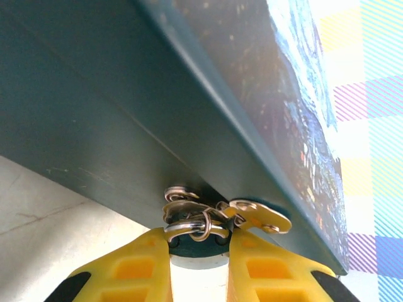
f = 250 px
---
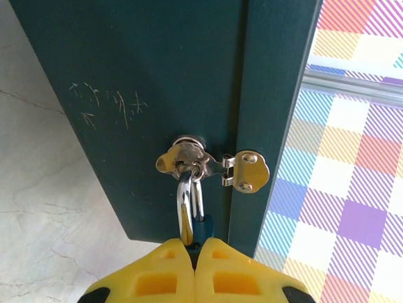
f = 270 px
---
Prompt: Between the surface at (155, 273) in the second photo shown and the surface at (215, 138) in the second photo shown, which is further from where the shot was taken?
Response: the surface at (215, 138) in the second photo shown

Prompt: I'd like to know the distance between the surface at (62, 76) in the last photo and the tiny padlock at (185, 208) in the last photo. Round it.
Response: 6 centimetres

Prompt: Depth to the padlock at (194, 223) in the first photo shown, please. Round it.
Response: 8 centimetres

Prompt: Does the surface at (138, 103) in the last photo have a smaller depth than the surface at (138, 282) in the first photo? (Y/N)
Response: N

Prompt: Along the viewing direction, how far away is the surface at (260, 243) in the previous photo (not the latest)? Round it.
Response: 8 centimetres

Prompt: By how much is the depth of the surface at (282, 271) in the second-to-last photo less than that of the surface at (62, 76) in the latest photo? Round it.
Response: 2 centimetres

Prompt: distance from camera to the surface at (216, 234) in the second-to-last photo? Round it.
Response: 8 centimetres

